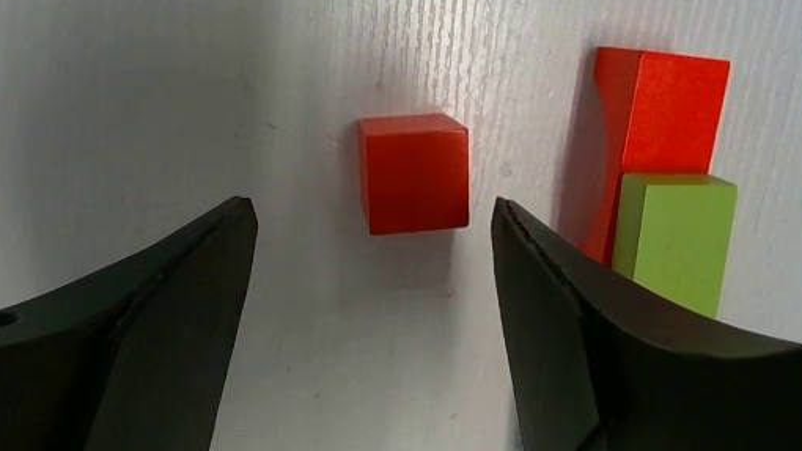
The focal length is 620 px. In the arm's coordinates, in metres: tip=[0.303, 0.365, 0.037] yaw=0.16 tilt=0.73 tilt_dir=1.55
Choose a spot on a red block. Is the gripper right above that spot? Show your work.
Red block: pixel (414, 156)
Going straight down, the gripper lands at: (372, 214)
Offset right in the image ≈ 0.010 m
Offset up in the image ≈ 0.015 m
Image right, in the arm's axes = (cos(yaw), sin(yaw)) = (cos(0.16), sin(0.16)) = (0.987, 0.159)
Image up, in the arm's axes = (-sin(yaw), cos(yaw)) = (-0.159, 0.987)
Move = offset right × image right + offset up × image up = 0.010 × (0.987, 0.159) + 0.015 × (-0.159, 0.987) = (0.007, 0.016) m
Goal = tip + move = (0.303, 0.365) + (0.007, 0.016) = (0.310, 0.381) m
Length of the move = √(0.007² + 0.016²) = 0.017 m
Lined up (within 0.02 m)? 0.017 < 0.02, so yes
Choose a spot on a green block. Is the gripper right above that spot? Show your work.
Green block: pixel (675, 216)
Going straight down, the gripper lands at: (372, 214)
Offset right in the image ≈ 0.071 m
Offset up in the image ≈ 0.001 m
Image right, in the arm's axes = (cos(yaw), sin(yaw)) = (cos(0.16), sin(0.16)) = (0.987, 0.159)
Image up, in the arm's axes = (-sin(yaw), cos(yaw)) = (-0.159, 0.987)
Move = offset right × image right + offset up × image up = 0.071 × (0.987, 0.159) + 0.001 × (-0.159, 0.987) = (0.070, 0.012) m
Goal = tip + move = (0.303, 0.365) + (0.070, 0.012) = (0.373, 0.377) m
Length of the move = √(0.070² + 0.012²) = 0.071 m
Lined up (within 0.02 m)? 0.071 ≥ 0.02, so no
